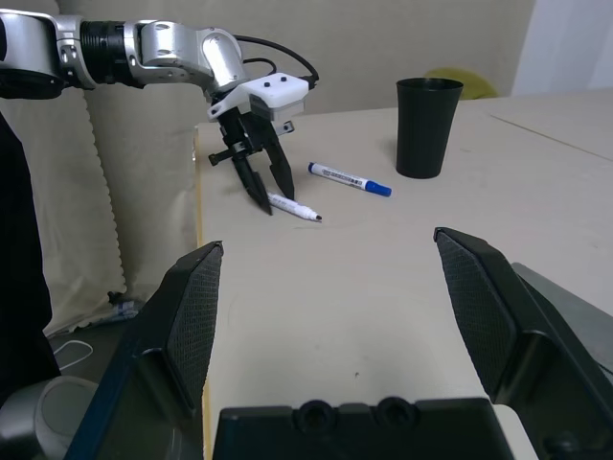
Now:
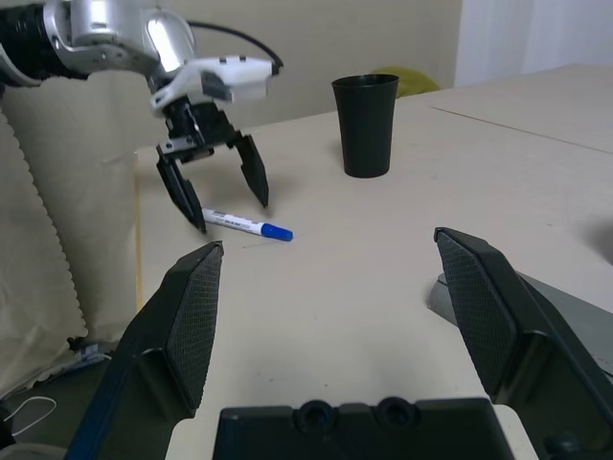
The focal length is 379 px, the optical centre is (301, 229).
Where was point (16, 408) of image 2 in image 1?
[58, 348]
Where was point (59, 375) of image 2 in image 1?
[97, 324]
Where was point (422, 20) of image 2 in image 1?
[494, 20]
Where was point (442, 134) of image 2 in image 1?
[499, 144]
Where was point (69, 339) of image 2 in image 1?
[109, 293]
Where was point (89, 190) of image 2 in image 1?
[144, 156]
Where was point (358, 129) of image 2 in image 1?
[415, 130]
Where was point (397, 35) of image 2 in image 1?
[465, 34]
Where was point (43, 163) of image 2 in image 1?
[106, 126]
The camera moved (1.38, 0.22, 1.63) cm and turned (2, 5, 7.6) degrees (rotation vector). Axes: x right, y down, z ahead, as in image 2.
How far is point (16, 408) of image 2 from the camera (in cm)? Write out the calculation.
Match in image 1: (58, 348)
Lens distortion: small
Corrected for the turn = (58, 348) rotated by (-2, -5, -7.6) degrees = (25, 407)
Parallax in x = 25 − 16 = 9 px, too small to triangulate
Estimated depth ≈ 104.4 cm
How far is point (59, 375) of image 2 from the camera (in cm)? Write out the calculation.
Match in image 1: (97, 324)
Lens distortion: small
Corrected for the turn = (97, 324) rotated by (-2, -5, -7.6) degrees = (66, 374)
Parallax in x = 66 − 59 = 7 px, too small to triangulate
Estimated depth ≈ 112.2 cm
